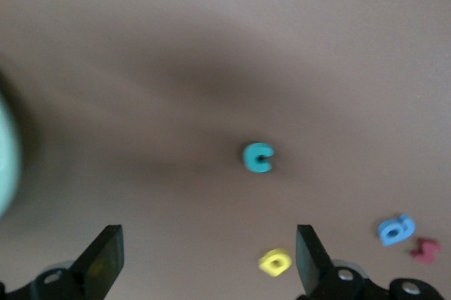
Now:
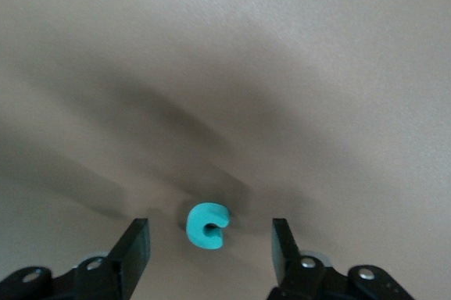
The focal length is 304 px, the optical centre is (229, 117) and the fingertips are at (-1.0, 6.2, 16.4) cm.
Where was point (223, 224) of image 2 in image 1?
[270, 154]
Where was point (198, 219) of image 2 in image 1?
[251, 153]
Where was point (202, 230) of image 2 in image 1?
[255, 160]
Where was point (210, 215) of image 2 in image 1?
[259, 150]
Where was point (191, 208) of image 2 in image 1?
[245, 146]
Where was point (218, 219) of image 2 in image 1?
[265, 152]
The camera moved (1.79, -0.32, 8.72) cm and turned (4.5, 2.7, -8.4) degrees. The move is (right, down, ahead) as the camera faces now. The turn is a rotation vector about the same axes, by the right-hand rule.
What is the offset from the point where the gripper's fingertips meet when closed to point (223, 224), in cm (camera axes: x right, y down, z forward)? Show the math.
Match in image 1: (270, 154)
Lens distortion: small
Without the rotation = (270, 154) rotated by (-4.5, -2.7, 8.4) degrees = (248, 183)
Parallax in y = 183 - 224 = -41 px
Pixels from centre = 183 - 117 = 66 px
Depth = (focal length * move down - pixels from centre * move ahead) / parallax = (304 * (-0.32) - 66 * 8.72) / (-41) = (-97.28 - 575.52) / (-41) = -672.8 / (-41) = 16.4 cm
Right of the camera = (x - centre x) * depth / focal length = (223 - 229) * 16.4 / 304 = -0.3 cm
Down from the camera = (y - centre y) * depth / focal length = (224 - 117) * 16.4 / 304 = 5.8 cm
From the fingertips = (right, down, depth) - fingertips = (-0.3, 5.8, 16.4) - (-1.0, 6.2, 16.4) = (0.7, -0.4, 0.0) cm
Between the fingers? yes
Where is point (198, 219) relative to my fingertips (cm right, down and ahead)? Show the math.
Match in image 1: (251, 153)
Lens distortion: small
Without the rotation = (251, 153) rotated by (-4.5, -2.7, 8.4) degrees = (230, 179)
Parallax in y = 179 - 219 = -40 px
Pixels from centre = 179 - 117 = 62 px
Depth = (focal length * move down - pixels from centre * move ahead) / parallax = (304 * (-0.32) - 62 * 8.72) / (-40) = (-97.28 - 540.64) / (-40) = -637.92 / (-40) = 15.9 cm
Right of the camera = (x - centre x) * depth / focal length = (198 - 229) * 15.9 / 304 = -1.6 cm
Down from the camera = (y - centre y) * depth / focal length = (219 - 117) * 15.9 / 304 = 5.3 cm
From the fingertips = (right, down, depth) - fingertips = (-1.6, 5.3, 15.9) - (-1.0, 6.2, 16.4) = (-0.6, -0.9, -0.5) cm
Between the fingers? yes
